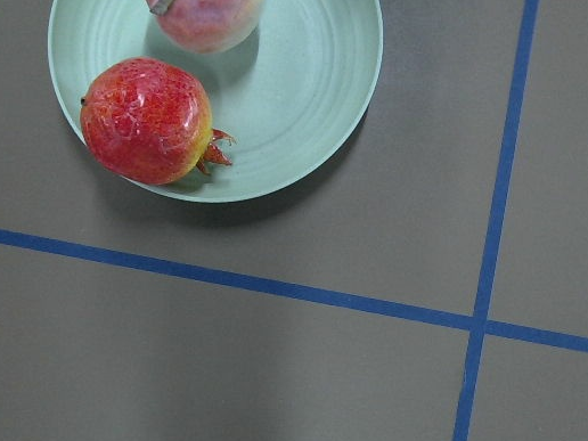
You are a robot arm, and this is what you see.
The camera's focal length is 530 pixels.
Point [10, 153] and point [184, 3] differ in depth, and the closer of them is point [184, 3].
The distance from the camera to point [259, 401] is 37.1 centimeters.
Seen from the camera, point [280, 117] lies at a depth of 38.4 centimeters.
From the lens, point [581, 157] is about 38.5 centimeters away.
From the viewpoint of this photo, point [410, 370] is 37.2 centimeters away.
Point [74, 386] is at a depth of 37.3 centimeters.
